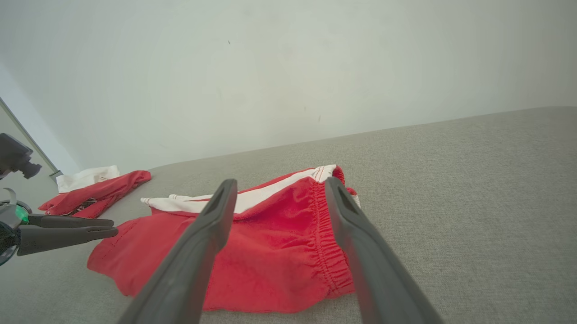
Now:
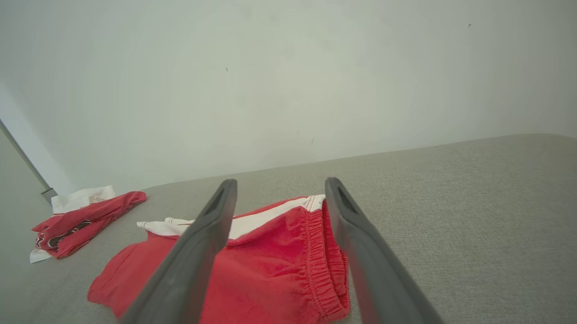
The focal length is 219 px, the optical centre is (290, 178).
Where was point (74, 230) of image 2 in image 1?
[79, 209]
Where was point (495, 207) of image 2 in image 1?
[518, 180]
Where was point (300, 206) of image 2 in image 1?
[308, 177]
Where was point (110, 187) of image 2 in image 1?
[114, 167]
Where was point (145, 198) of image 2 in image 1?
[150, 177]
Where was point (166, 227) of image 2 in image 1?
[170, 203]
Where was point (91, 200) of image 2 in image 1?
[96, 180]
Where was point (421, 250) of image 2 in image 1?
[437, 224]
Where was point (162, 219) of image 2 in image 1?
[166, 196]
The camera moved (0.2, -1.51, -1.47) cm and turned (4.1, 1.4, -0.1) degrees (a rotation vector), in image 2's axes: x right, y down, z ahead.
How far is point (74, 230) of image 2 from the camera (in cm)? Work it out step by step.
Same point in image 1: (79, 209)
Lens distortion: too large to triangulate
Estimated depth ≈ 41.9 cm
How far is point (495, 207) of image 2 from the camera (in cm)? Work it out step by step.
Same point in image 1: (518, 180)
Lens distortion: too large to triangulate
Estimated depth ≈ 24.1 cm
